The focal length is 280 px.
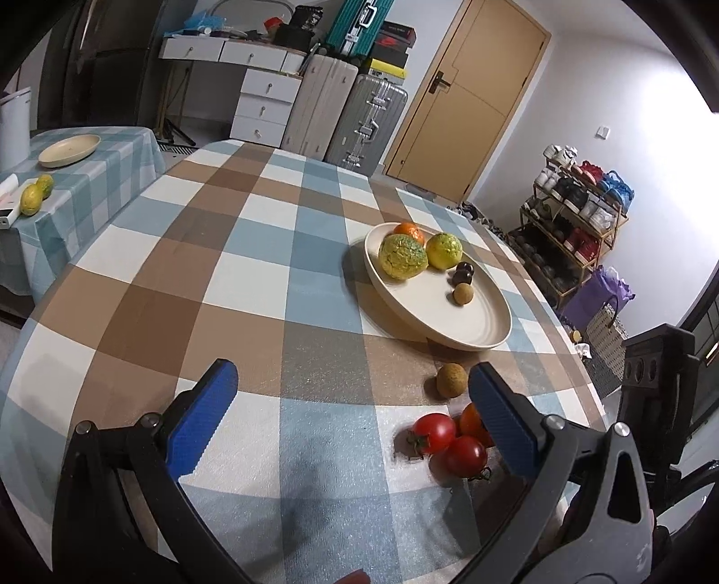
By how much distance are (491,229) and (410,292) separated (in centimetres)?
202.2

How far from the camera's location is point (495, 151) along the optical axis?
2.201 meters

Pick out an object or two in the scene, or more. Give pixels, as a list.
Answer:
- side table (90,180)
- shoe rack (573,216)

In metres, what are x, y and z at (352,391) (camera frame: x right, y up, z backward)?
(0.000, -0.077, -0.183)

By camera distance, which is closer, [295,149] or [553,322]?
[553,322]

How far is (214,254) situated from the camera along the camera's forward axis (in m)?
0.227

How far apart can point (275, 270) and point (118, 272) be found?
0.144 m

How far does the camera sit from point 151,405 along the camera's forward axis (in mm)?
117

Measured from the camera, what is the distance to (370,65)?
135.1cm

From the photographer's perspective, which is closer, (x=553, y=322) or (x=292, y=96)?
(x=553, y=322)

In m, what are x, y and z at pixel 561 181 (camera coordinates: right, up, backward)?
(1.289, 0.625, -1.265)

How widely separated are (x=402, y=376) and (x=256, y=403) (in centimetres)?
11.5

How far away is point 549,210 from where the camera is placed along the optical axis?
1470mm

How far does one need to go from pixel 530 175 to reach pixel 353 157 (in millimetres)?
1510

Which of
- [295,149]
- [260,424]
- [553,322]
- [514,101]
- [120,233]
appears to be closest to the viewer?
[260,424]

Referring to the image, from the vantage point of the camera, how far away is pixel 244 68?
1412mm

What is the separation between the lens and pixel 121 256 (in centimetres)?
17.6

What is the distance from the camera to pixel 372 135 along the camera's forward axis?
1.570 meters
